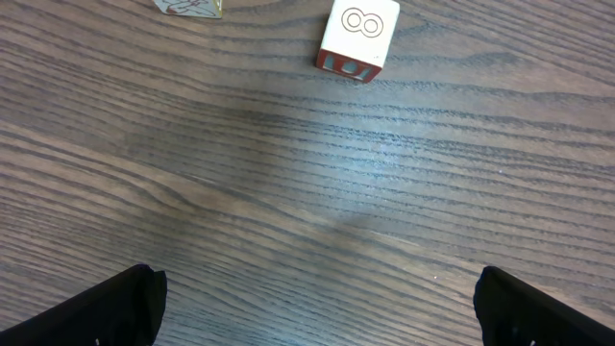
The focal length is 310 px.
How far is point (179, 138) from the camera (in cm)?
16.7
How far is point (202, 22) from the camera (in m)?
0.166
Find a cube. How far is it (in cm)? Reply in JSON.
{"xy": [361, 23], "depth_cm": 13.9}
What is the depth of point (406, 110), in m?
0.173
